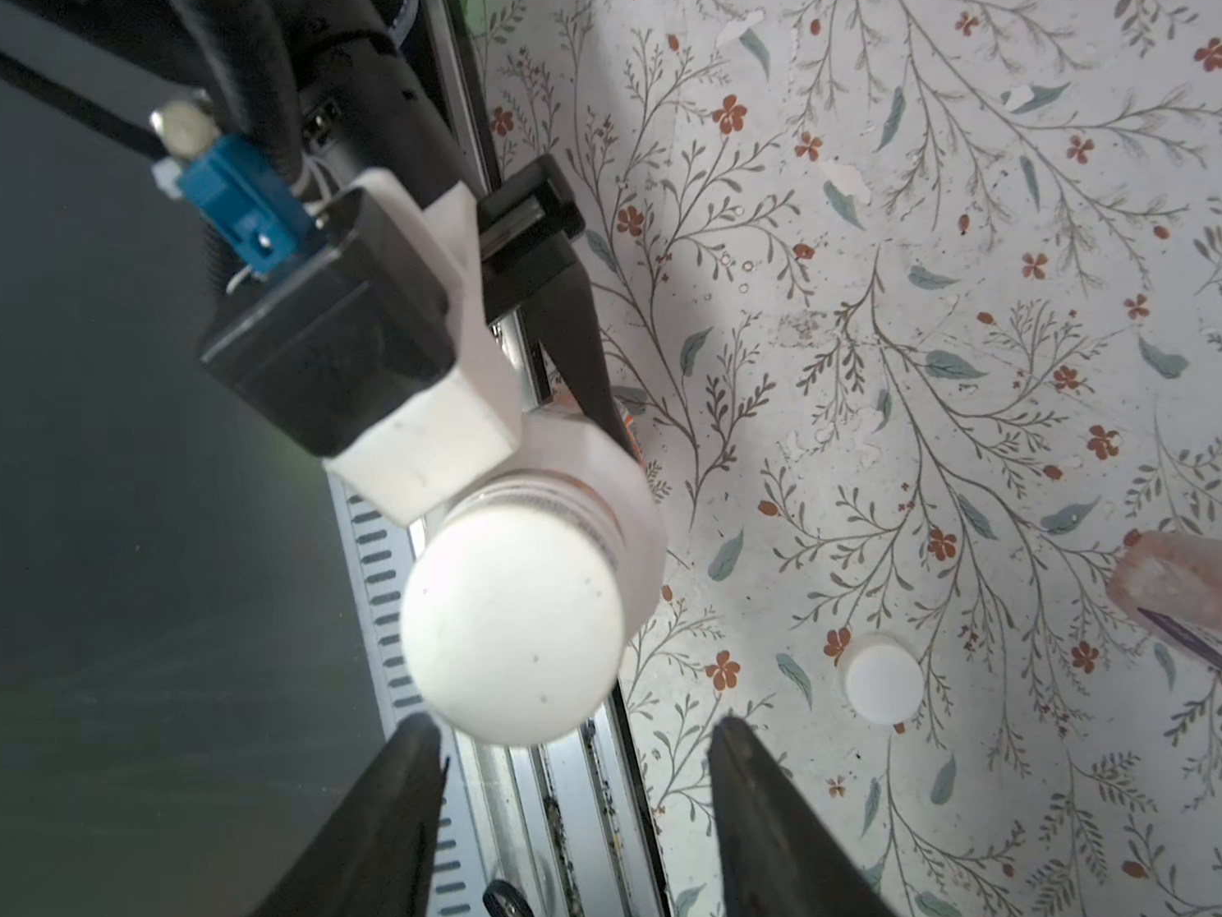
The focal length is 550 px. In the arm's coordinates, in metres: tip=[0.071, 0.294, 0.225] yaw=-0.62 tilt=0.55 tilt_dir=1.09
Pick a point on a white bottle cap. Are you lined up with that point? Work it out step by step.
White bottle cap: at (884, 682)
Where the gripper would land: (585, 708)
Error right in the image ≈ 0.142 m
Error up in the image ≈ -0.050 m (as if seen from straight overhead; perspective puts the point's pixel above the landing spot)
Image right, in the arm's axes = (cos(yaw), sin(yaw)) = (cos(-0.62), sin(-0.62)) = (0.814, -0.581)
Image up, in the arm's axes = (-sin(yaw), cos(yaw)) = (0.581, 0.814)
Move = error right * image right + error up * image up = 0.142 * (0.814, -0.581) + (-0.050) * (0.581, 0.814) = (0.087, -0.123) m
Goal = tip + move = (0.071, 0.294) + (0.087, -0.123) = (0.158, 0.171) m
Length of the move = sqrt(0.087^2 + (-0.123)^2) = 0.151 m
Lined up (within 0.02 m)? 0.151 >= 0.02, so no
